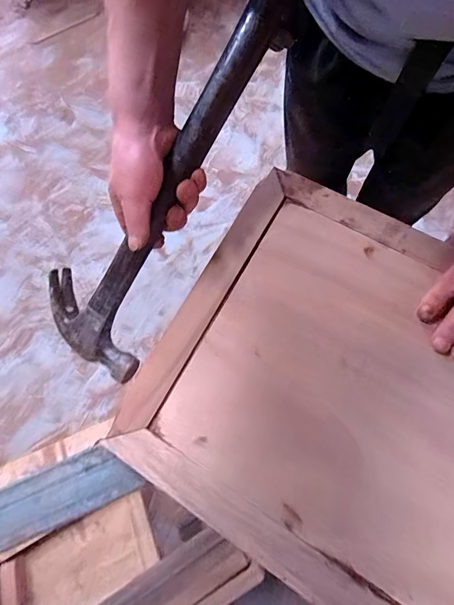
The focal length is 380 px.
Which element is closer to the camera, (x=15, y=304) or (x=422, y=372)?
(x=422, y=372)

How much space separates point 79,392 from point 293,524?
0.931m

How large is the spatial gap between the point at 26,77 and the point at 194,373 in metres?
1.497

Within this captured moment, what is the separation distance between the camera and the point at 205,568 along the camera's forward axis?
86.3 centimetres

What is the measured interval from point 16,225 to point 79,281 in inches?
12.04

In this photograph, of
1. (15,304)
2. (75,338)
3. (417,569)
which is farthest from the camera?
(15,304)

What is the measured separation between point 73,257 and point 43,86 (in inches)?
26.64

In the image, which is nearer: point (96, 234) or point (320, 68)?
point (320, 68)

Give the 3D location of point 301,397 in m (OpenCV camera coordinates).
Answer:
(0.073, 0.088, 0.392)

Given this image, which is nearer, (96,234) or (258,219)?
(258,219)

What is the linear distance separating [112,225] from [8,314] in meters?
0.416

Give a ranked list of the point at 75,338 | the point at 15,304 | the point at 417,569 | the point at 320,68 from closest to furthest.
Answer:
the point at 417,569 < the point at 75,338 < the point at 320,68 < the point at 15,304

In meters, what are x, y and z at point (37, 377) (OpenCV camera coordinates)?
(-0.554, 0.206, 1.175)

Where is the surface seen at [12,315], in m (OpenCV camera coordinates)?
(-0.661, 0.029, 1.209)

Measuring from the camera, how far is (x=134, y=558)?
896 mm

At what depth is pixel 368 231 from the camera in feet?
1.320

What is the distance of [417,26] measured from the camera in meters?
0.279

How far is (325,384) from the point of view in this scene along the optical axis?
39.0 centimetres

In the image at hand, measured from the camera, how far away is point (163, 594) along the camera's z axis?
0.861 meters

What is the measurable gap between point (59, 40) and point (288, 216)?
1.488 meters

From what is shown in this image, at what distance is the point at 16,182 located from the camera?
1.274 m

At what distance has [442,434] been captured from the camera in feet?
1.213

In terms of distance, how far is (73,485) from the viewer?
0.424m
